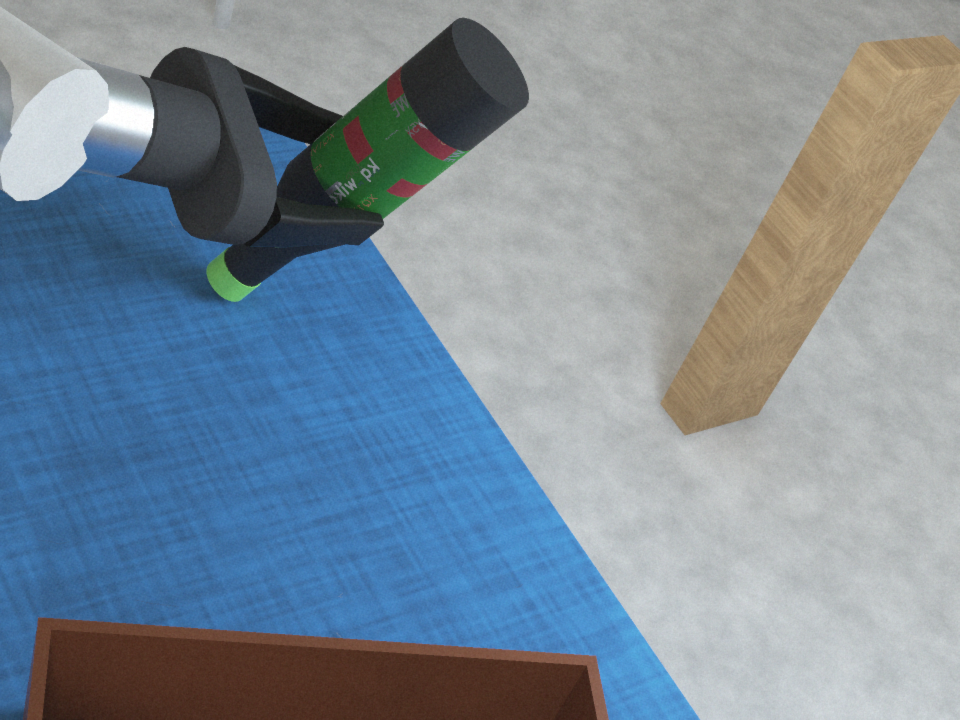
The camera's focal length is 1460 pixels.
**Question:** Could you estimate how far the point at (x=803, y=104) is from the camera?
**Answer:** 2764 mm

**Question:** In terms of distance to the camera, which is greater: the point at (x=624, y=253) or the bottle at pixel (x=392, y=142)?
**Answer:** the point at (x=624, y=253)

**Question:** How much distance separates the camera from the point at (x=677, y=390)?
**Answer:** 2005 mm

**Question:** Tell me the distance between the point at (x=677, y=390) and the point at (x=400, y=670).
**Answer:** 1359 mm

**Question:** depth of the point at (x=400, y=670)
**Answer:** 686 mm

**Question:** How far is it from the bottle at pixel (x=392, y=142) over to the point at (x=624, y=253)?
**Answer:** 1493 mm

